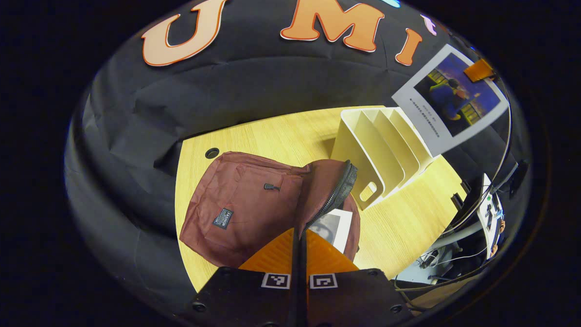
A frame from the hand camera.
Q: Which object lies further away from the lens, the spot at pixel 289,86 or the spot at pixel 261,118?
A: I'd go with the spot at pixel 261,118.
Q: I'm trying to figure out if the spot at pixel 267,101 or the spot at pixel 329,202 is closer to the camera. Which?
A: The spot at pixel 329,202, it seems.
Q: Calculate the distance from the spot at pixel 261,118 to the spot at pixel 276,115. No need to be exact.
A: Around 6 cm, point to point.
Q: In the actual world, the spot at pixel 394,84 is how far from the spot at pixel 329,202? No need to be exact.
A: Straight line: 79 cm.
